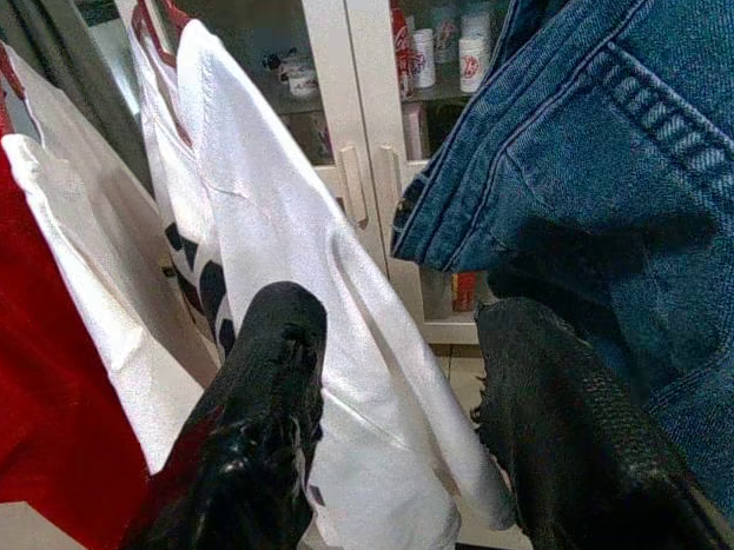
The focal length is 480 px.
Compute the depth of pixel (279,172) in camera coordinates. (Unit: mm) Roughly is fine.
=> Approximately 188 mm.
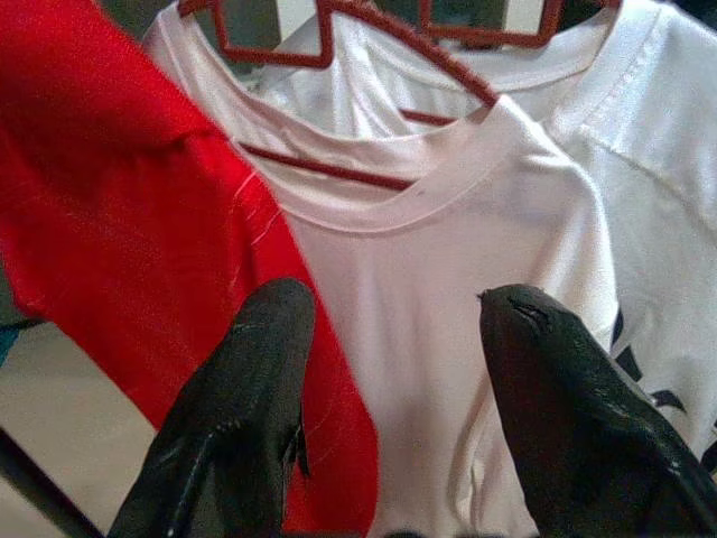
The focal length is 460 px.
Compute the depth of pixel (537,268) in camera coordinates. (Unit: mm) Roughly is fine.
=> Approximately 217 mm.
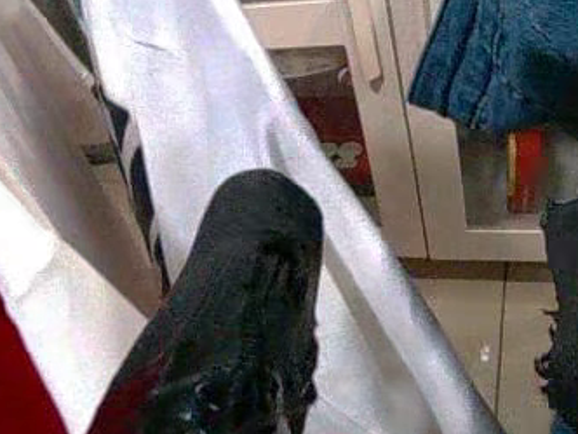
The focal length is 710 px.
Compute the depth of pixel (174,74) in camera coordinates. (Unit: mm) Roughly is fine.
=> Approximately 249 mm.
